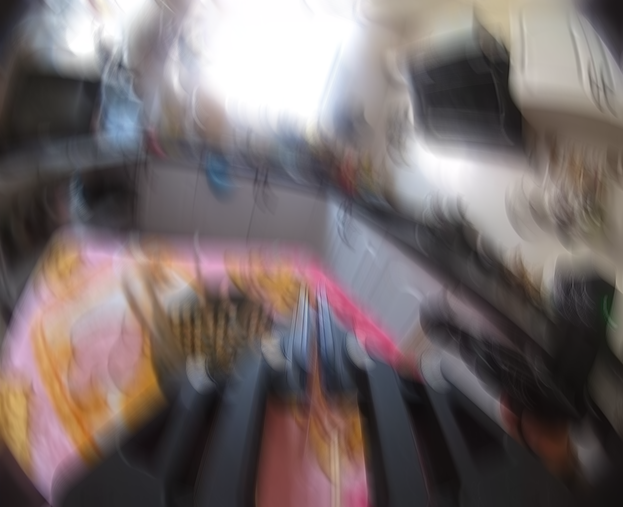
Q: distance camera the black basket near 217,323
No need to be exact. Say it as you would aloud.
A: two hundred seventy-one millimetres
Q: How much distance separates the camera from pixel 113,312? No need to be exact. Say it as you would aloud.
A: three hundred twelve millimetres
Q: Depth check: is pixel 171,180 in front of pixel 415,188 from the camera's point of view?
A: yes
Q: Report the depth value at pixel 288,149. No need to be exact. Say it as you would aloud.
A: one thousand nine hundred fifteen millimetres
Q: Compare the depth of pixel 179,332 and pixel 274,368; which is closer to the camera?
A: pixel 274,368
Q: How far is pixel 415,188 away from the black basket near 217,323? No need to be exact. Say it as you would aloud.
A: one thousand six hundred twenty-eight millimetres
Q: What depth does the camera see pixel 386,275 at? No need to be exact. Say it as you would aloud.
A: eight hundred ninety-eight millimetres
